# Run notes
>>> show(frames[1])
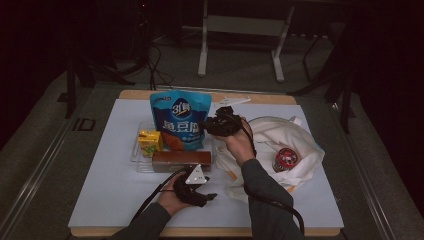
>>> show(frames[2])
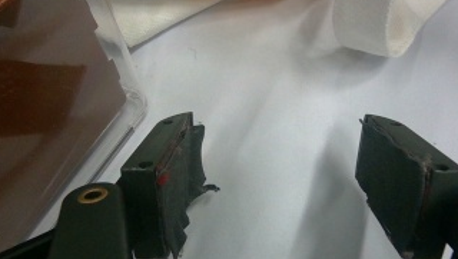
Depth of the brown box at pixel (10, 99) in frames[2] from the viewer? Around 2.9 inches.
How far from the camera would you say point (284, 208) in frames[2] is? Around 4.1 inches.
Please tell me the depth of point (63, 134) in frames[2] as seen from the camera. Around 3.7 inches.
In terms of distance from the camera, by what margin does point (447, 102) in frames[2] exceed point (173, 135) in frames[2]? Around 1.9 inches.
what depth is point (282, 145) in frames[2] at Around 4.6 inches.
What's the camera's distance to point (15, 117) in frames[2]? Around 3.0 inches.
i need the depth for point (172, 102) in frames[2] Around 5.0 inches.
